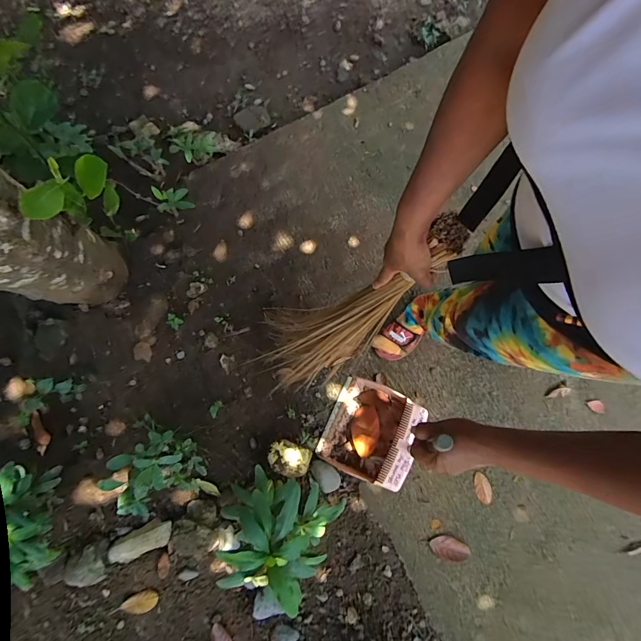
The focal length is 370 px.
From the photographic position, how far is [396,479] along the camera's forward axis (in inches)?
39.42

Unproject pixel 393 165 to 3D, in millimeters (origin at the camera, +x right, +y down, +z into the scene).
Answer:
(276, -587, 1396)

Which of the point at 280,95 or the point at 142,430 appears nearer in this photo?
the point at 142,430

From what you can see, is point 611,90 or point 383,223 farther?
point 383,223

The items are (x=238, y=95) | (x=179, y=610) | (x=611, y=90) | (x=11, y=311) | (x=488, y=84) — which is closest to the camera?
(x=611, y=90)

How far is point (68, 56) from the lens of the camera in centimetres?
173.8

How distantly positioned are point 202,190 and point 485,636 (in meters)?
1.664

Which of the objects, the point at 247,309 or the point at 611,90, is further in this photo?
the point at 247,309

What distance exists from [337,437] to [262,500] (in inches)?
14.19

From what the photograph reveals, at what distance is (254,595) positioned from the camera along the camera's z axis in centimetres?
102.5

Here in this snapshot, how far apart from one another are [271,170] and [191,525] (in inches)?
48.01

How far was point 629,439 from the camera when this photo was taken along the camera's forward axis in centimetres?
35.5

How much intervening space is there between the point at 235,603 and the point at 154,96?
77.92 inches

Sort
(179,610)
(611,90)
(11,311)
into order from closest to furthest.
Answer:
(611,90) → (179,610) → (11,311)

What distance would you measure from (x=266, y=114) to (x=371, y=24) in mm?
682

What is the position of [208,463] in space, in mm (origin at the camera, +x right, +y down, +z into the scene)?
(-329, 418, 1078)

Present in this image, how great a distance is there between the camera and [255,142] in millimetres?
1487

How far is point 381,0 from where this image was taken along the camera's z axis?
1.713 meters

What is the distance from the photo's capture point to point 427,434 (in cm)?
50.9

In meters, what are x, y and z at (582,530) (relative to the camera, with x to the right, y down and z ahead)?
(0.768, 0.616, 1.079)

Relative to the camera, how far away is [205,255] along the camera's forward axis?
4.294ft

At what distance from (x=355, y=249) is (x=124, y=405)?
3.003ft

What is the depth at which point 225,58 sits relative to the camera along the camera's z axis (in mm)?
1683
